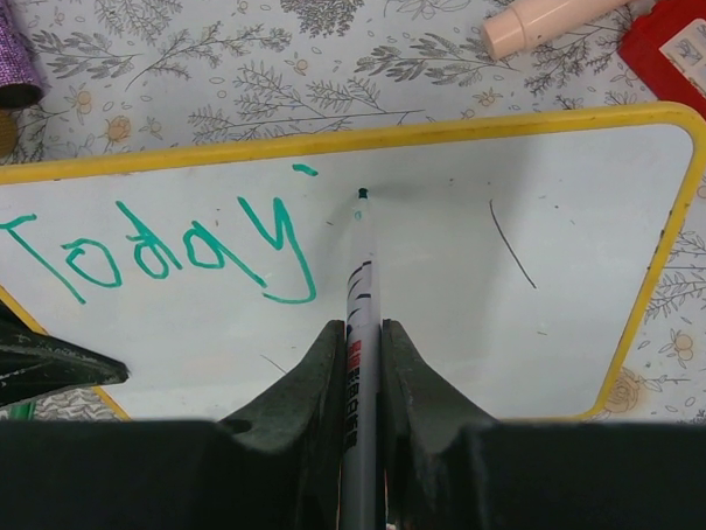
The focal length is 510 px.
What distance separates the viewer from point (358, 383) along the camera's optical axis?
0.118 m

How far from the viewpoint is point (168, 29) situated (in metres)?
0.378

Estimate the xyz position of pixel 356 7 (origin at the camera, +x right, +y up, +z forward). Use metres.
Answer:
(0.003, 0.182, 0.357)

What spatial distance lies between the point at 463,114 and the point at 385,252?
0.173 meters

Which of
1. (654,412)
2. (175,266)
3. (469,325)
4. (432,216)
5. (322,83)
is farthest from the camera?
(322,83)

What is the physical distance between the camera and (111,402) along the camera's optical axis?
0.311 metres

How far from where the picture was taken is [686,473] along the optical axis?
0.101 ft

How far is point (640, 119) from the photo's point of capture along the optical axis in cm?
16.3

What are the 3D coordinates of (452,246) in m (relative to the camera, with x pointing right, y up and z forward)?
(0.041, 0.007, 0.209)

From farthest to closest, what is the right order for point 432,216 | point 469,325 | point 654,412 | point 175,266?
point 654,412 > point 469,325 > point 175,266 > point 432,216

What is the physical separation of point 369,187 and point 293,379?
10.3 cm

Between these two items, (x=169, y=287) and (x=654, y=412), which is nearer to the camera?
(x=169, y=287)

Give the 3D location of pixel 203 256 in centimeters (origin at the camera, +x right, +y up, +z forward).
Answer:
(-6.3, 0.4, 21.6)

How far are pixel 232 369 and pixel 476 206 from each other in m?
0.162

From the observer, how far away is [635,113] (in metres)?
0.162

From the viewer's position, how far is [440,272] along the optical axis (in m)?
0.220

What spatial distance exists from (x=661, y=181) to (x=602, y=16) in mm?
208

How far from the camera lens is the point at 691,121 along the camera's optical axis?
6.37 inches

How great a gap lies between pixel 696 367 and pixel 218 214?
305 millimetres

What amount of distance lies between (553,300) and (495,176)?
8.1 centimetres

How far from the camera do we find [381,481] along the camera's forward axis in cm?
9.8

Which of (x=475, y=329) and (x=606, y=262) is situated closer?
(x=606, y=262)

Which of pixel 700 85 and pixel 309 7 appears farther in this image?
pixel 309 7
